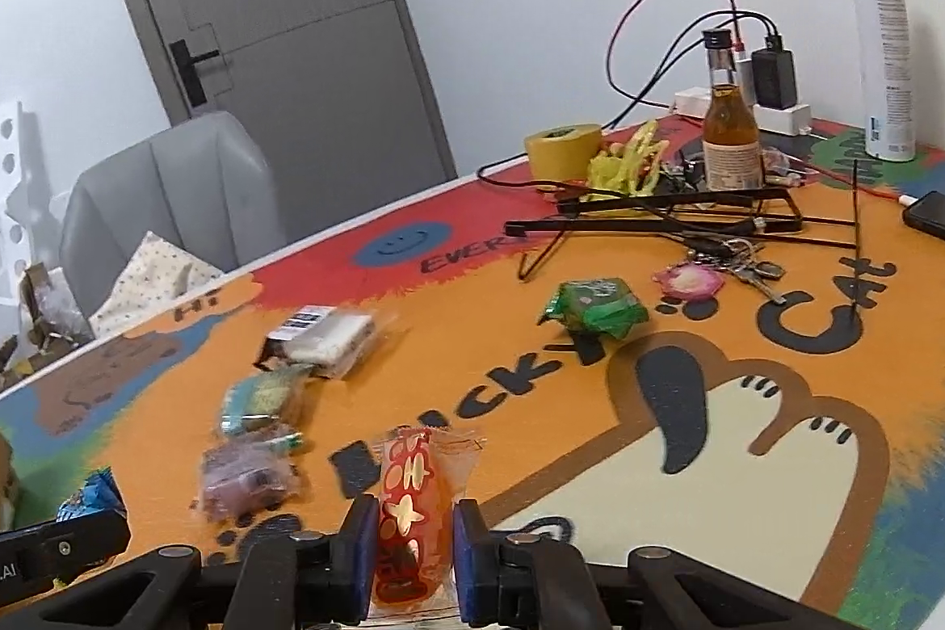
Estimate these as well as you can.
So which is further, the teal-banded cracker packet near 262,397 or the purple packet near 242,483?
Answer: the teal-banded cracker packet
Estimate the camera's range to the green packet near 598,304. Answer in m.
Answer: 0.316 metres
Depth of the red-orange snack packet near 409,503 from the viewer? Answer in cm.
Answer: 13.4 centimetres
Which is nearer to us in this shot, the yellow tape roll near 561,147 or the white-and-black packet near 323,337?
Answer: the white-and-black packet
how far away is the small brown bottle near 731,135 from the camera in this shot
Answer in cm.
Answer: 41.7 centimetres
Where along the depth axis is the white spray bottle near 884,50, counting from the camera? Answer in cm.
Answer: 38.7 centimetres
